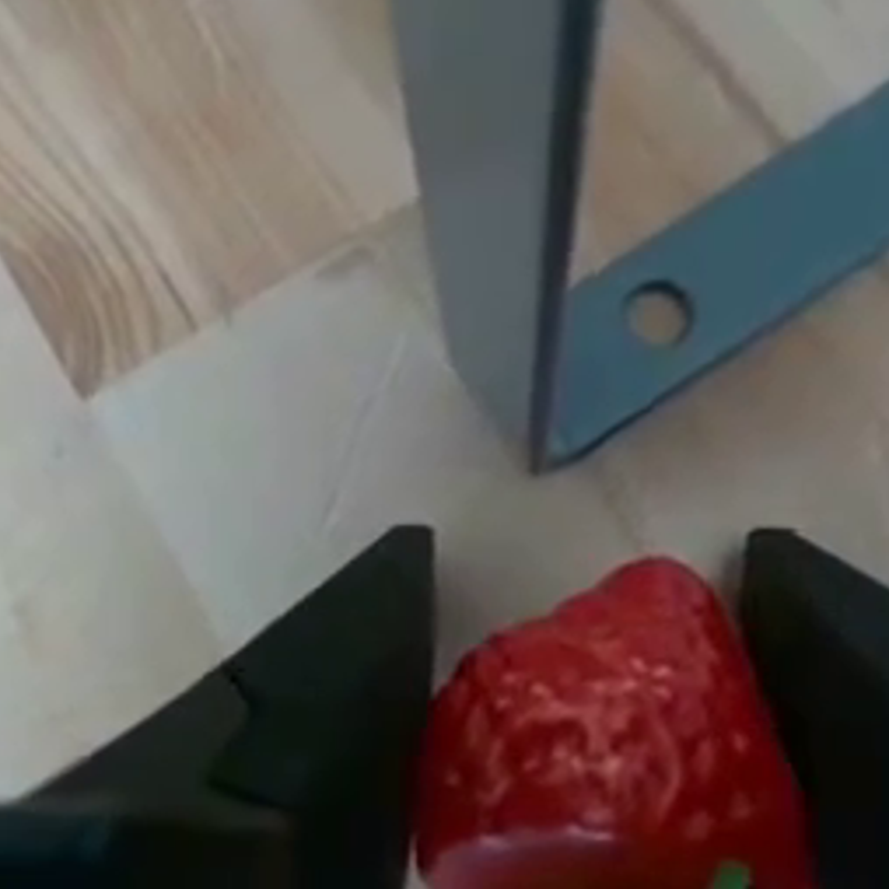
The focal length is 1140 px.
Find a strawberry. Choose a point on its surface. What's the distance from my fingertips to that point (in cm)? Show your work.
Where the fingertips would meet: pixel (595, 577), depth ≈ 10.9 cm
Strawberry: pixel (610, 792), depth ≈ 8.3 cm
Forward = object depth - fingertip depth = 8.3 - 10.9 = -2.6 cm
Right of the fingertips ≈ -0.1 cm
Down from the fingertips ≈ 1.2 cm
Total distance = √(forward² + right² + down²) = √((-2.6)² + (-0.1)² + 1.2²) = 2.9 cm
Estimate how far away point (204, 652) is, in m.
0.108
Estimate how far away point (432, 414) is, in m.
0.113
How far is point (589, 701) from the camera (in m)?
0.087
